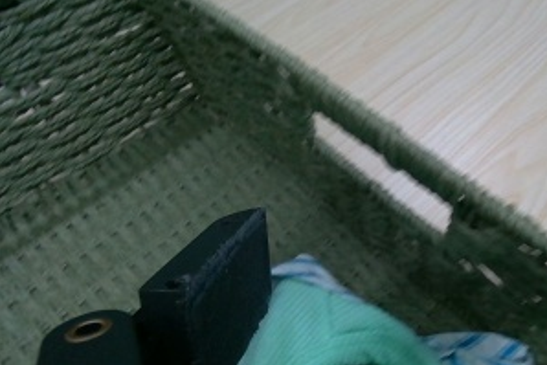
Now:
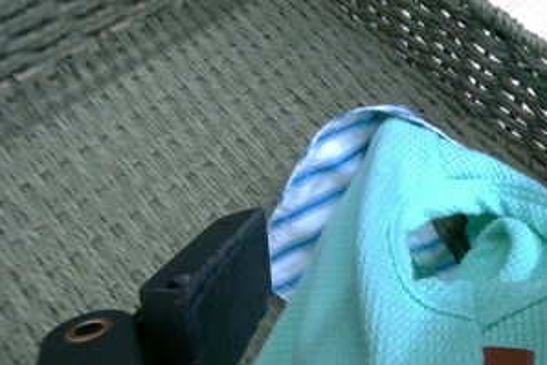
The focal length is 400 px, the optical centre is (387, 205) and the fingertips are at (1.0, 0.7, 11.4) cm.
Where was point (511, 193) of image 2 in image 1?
[391, 345]
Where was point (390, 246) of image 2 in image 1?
out of view
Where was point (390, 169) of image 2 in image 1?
[281, 332]
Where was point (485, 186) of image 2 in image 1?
[370, 338]
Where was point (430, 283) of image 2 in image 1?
out of view
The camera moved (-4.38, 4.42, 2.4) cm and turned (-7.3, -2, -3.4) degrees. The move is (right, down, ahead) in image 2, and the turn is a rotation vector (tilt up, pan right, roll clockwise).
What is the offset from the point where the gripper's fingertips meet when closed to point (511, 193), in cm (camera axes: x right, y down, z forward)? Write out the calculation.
Match in image 1: (391, 345)
Lens distortion: small
Without the rotation = (391, 345) rotated by (7.3, 2, 3.4) degrees = (398, 290)
Disparity in x = 398 - 511 = -113 px
Pixels from centre = 398 - 387 = 11 px
Depth = (focal length · move right - pixels from centre · move ahead) / disparity = (400 · (-4.38) - 11 · 2.4) / (-113) = (-1752 - 26.4) / (-113) = -1778.4 / (-113) = 15.7 cm
Right of the camera = (x - centre x) · depth / focal length = (511 - 387) · 15.7 / 400 = 4.9 cm
Down from the camera = (y - centre y) · depth / focal length = (193 - 205) · 15.7 / 400 = -0.5 cm
From the fingertips = (right, down, depth) - fingertips = (4.9, -0.5, 15.7) - (1.0, 0.7, 11.4) = (3.9, -1.2, 4.3) cm
Between the fingers? no
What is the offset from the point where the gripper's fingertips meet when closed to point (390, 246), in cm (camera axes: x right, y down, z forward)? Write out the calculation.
Match in image 1: out of view, so can't triangulate
Estimated depth ≈ 13.5 cm
Right of the camera = (x - centre x) · depth / focal length = (390 - 387) · 13.5 / 400 = 0.1 cm
Down from the camera = (y - centre y) · depth / focal length = (246 - 205) · 13.5 / 400 = 1.4 cm
From the fingertips = (right, down, depth) - fingertips = (0.1, 1.4, 13.5) - (1.0, 0.7, 11.4) = (-0.9, 0.7, 2.1) cm
Between the fingers? no
